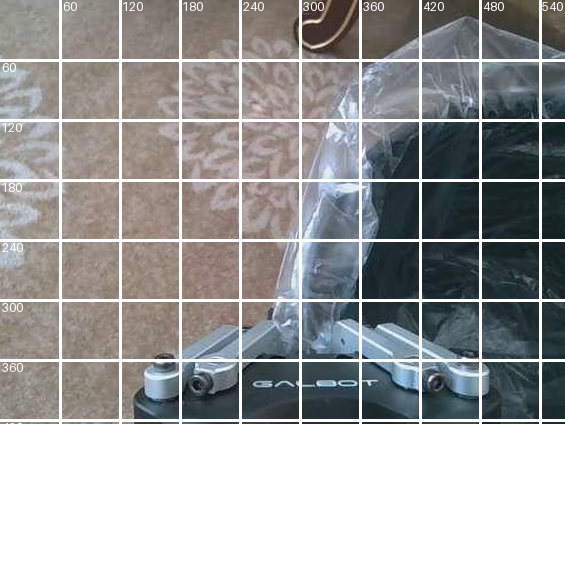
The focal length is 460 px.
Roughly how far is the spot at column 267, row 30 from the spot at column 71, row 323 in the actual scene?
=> 0.599 m
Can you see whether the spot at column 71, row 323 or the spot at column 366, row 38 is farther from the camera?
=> The spot at column 366, row 38
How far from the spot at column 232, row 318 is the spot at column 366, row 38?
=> 0.643 m
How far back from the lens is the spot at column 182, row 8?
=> 0.778 m
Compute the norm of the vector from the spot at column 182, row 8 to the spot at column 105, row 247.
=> 0.473 m
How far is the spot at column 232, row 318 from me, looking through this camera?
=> 0.516 m
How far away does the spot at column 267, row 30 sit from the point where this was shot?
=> 0.819 m
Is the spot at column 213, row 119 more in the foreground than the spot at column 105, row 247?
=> Nope
